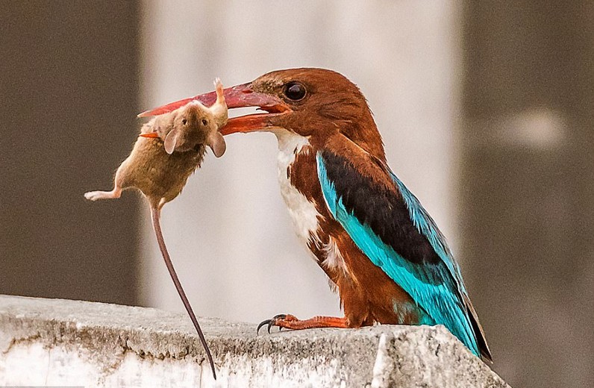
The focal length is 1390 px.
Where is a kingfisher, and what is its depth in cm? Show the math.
Position in the image: (351, 205)
Endpoints: (261, 77), (488, 360)
Apparent size = sqrt((488 - 261)^2 + (360 - 77)^2) = 363 px
Physical size: about 15.0 cm
Depth = focal length * physical size / apparent size = 1390 * 15.0 / 363 = 57.4 cm
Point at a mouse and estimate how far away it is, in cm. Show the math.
Position in the image: (172, 168)
Endpoints: (180, 107), (214, 376)
Apparent size = sqrt((214 - 180)^2 + (376 - 107)^2) = 271 px
Physical size: about 10.6 cm
Depth = focal length * physical size / apparent size = 1390 * 10.6 / 271 = 54.4 cm
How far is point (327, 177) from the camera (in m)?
0.57
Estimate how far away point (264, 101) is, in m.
0.58
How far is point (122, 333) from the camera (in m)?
0.60
